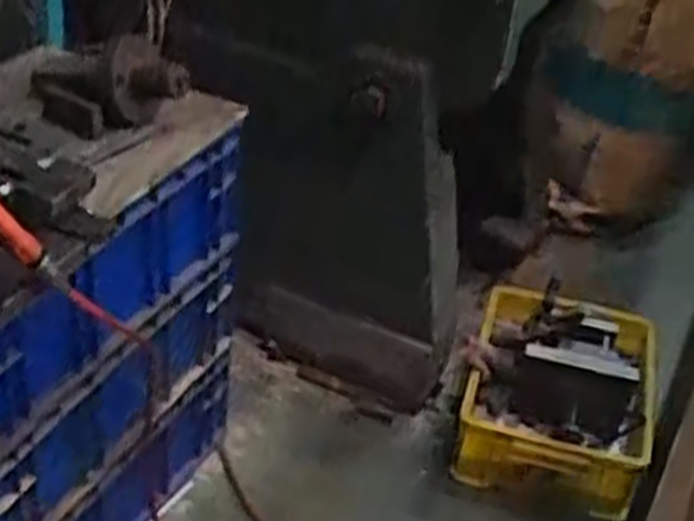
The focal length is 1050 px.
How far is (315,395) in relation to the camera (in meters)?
1.57

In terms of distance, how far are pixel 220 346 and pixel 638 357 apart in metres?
0.59

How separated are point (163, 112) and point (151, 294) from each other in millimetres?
224

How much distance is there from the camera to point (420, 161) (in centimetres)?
141.0

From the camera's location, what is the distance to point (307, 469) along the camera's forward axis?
146.7 cm

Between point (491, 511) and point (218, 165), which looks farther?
point (491, 511)

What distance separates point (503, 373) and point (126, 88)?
2.393 ft

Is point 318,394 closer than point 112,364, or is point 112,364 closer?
point 112,364

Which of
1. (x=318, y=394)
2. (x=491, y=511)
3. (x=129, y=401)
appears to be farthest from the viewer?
(x=318, y=394)

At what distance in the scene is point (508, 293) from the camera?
1671 millimetres

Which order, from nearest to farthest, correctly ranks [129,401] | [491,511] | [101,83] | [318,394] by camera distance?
[101,83] < [129,401] < [491,511] < [318,394]

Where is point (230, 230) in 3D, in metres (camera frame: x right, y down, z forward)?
(-0.144, -0.037, 1.286)

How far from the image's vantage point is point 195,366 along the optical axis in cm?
130.1

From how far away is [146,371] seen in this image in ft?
3.76

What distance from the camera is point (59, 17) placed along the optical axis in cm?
130.2

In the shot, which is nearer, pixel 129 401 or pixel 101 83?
pixel 101 83

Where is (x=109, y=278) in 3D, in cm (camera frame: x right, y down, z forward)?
(-23.7, 1.8, 104.4)

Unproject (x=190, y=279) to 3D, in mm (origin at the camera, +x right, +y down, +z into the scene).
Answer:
(-179, 22, 1201)

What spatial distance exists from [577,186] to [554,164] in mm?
82

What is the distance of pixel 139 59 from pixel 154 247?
20.7cm

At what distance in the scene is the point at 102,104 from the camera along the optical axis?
3.379ft

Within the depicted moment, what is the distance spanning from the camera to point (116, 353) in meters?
1.07

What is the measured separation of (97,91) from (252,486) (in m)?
0.59
